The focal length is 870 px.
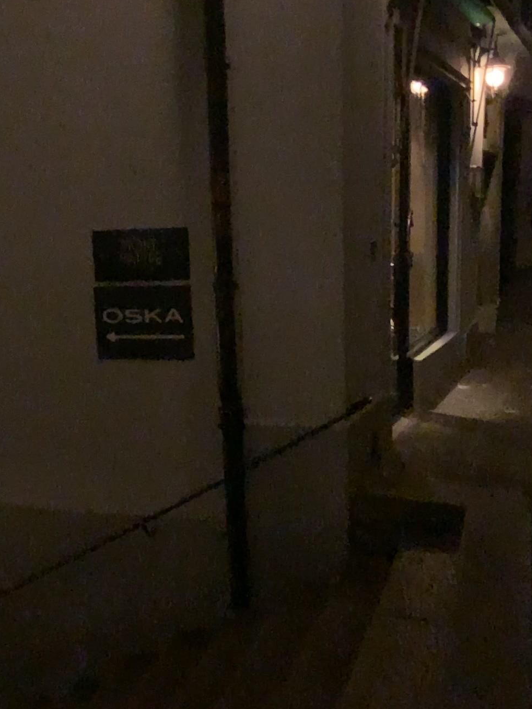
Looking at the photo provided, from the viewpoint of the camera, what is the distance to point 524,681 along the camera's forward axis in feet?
8.89

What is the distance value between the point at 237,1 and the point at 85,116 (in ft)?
3.21

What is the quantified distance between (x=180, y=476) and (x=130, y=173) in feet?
5.45

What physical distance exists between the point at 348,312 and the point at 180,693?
2094 millimetres

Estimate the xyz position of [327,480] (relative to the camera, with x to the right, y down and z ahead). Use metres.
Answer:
(0.32, 0.67, 4.61)

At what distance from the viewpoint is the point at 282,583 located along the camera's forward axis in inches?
183

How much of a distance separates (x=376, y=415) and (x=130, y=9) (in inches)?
99.4

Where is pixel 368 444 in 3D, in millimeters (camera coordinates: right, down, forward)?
(569, 499, 4864)

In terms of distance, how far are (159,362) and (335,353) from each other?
3.10 feet

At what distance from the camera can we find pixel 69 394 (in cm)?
485

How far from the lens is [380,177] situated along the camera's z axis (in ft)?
15.9

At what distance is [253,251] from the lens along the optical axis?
4.42m

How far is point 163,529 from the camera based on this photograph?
16.1 feet

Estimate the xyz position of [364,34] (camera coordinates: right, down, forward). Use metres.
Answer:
(0.51, -1.68, 4.59)

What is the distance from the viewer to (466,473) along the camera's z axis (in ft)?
15.8

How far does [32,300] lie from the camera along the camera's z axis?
4.81 m

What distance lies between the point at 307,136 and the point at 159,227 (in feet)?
2.95

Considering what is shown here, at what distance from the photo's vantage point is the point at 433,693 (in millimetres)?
2644
